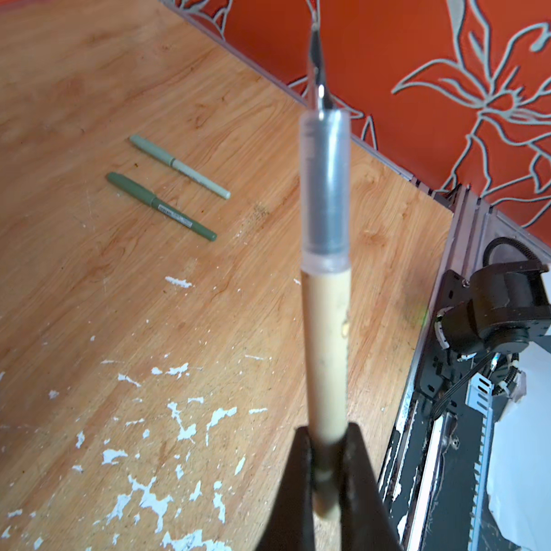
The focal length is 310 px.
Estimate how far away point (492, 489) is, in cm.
37.0
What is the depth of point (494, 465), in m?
0.38
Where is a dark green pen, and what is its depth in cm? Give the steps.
Pixel: (123, 182)
Edges: (108, 173), (215, 238)
Size in pixels = √((215 − 108)² + (238 − 173)²) = 125 px
Actual size ≈ 14.4 cm
Depth = focal length × actual size / size in pixels = 310 × 14.4 / 125 = 35.7 cm
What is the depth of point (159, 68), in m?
0.48
